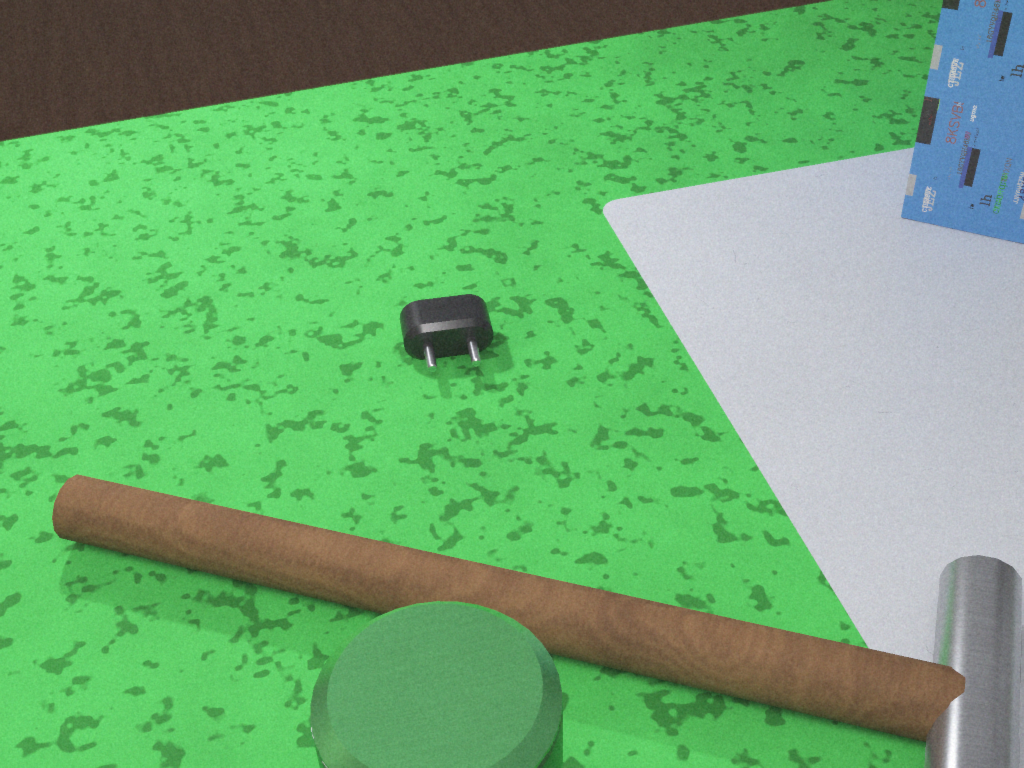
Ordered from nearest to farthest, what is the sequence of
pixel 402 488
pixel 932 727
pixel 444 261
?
pixel 932 727 → pixel 402 488 → pixel 444 261

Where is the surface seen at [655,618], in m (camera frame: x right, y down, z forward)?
(0.047, 0.076, 0.415)

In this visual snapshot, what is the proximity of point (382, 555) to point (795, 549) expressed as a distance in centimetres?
15.2

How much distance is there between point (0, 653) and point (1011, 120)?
47.8cm

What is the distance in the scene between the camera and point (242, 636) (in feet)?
1.47

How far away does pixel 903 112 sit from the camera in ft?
2.36

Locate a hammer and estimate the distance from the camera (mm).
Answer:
(613, 626), 415 mm

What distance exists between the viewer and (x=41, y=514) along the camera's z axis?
0.50m

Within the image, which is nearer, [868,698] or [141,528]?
[868,698]

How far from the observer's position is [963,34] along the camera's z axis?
1.861 ft

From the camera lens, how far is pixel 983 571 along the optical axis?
425 millimetres

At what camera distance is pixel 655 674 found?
0.42m

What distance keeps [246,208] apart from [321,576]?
11.07 inches

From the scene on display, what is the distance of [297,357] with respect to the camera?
566 mm

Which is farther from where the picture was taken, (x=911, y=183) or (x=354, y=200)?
(x=354, y=200)

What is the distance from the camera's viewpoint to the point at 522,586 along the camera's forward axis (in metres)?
0.43

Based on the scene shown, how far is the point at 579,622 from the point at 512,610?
0.075 ft

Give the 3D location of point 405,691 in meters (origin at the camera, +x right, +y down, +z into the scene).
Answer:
(-0.022, 0.064, 0.265)
